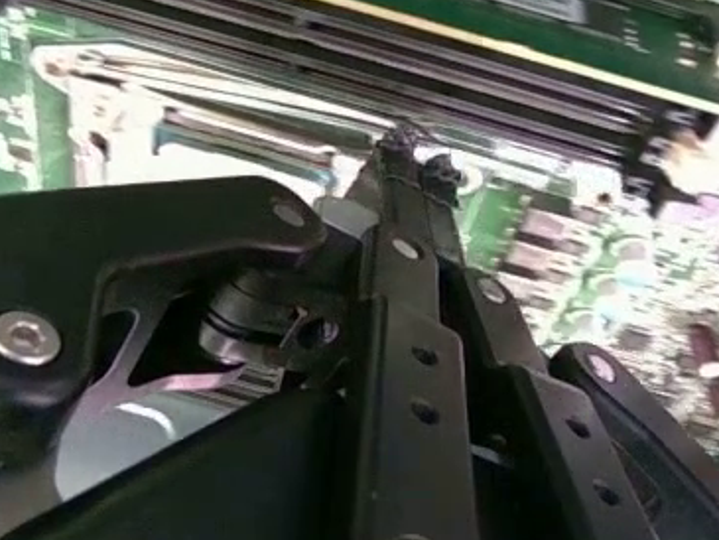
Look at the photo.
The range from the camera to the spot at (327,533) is 0.069 meters.
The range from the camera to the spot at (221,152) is 0.174 meters.
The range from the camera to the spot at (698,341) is 0.194 meters.
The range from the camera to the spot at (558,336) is 0.204 meters.
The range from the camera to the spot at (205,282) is 0.102 meters.
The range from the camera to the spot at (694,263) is 0.183 meters.
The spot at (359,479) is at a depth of 0.070 meters.
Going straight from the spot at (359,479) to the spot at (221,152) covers 0.117 meters.
